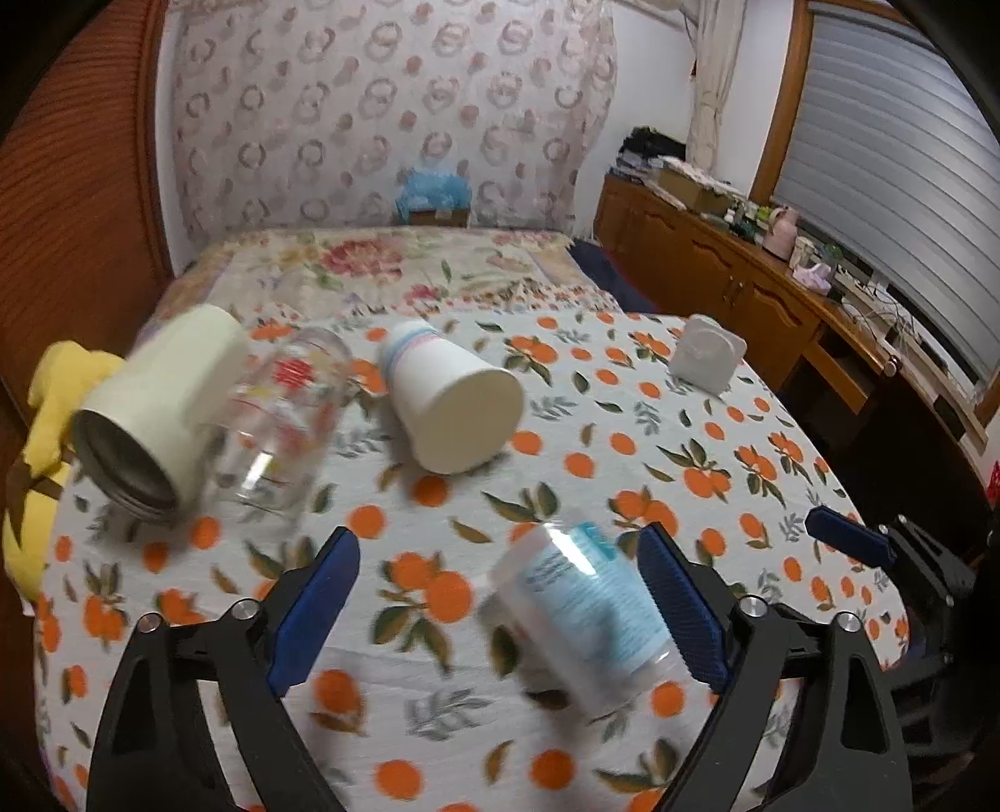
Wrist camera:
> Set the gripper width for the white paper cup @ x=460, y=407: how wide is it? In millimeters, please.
approximately 59 millimeters
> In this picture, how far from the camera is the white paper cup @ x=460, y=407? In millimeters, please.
approximately 197 millimeters
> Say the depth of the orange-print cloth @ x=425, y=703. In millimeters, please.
approximately 137 millimeters
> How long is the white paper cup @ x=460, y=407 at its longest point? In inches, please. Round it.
approximately 4 inches
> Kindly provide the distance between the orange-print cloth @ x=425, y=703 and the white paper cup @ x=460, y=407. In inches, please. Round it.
approximately 6 inches
